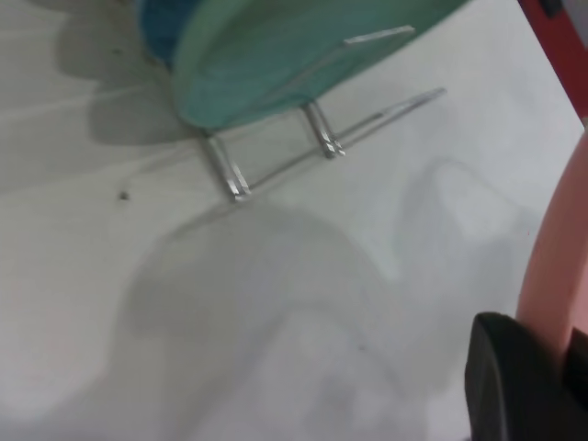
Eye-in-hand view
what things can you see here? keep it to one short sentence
there's a teal-green plate in a metal wire rack, part of something blue behind it, something smooth and pink on the right, and a black gripper part, all over a pale surface.

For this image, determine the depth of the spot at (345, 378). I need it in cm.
33.2 centimetres.

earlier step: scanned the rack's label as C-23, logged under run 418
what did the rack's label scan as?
C-23

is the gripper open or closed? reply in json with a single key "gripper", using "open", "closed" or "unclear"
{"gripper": "unclear"}

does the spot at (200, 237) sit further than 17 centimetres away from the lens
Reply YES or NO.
YES.

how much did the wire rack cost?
can't tell from a photo

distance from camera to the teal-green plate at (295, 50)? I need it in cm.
25.0 centimetres.

